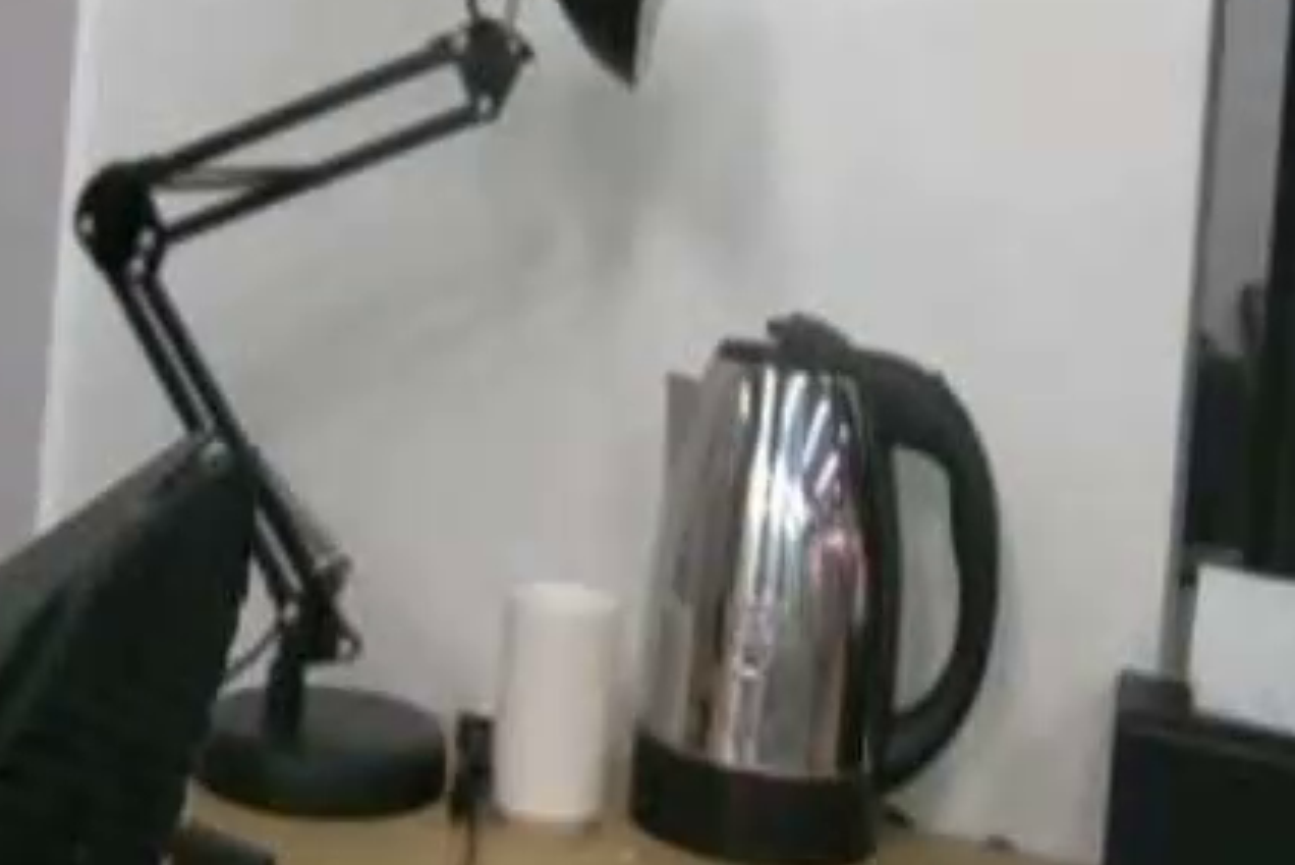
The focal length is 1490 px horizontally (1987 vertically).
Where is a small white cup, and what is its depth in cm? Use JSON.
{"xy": [563, 628], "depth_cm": 82.1}
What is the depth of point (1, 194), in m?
1.107
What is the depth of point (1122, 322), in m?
0.915
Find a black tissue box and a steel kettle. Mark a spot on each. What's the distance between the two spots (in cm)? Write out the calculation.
Black tissue box: pixel (1265, 848), depth ~ 77.6 cm
Steel kettle: pixel (777, 741), depth ~ 82.6 cm
Difference in the image plane ~ 25.6 cm
Depth difference = 82.6 - 77.6 = 5.0 cm
Straight-line distance = sqrt(difference in the image plane**2 + depth difference**2) = sqrt(25.6**2 + 5.0**2) = 26.1 cm
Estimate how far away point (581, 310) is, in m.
1.026
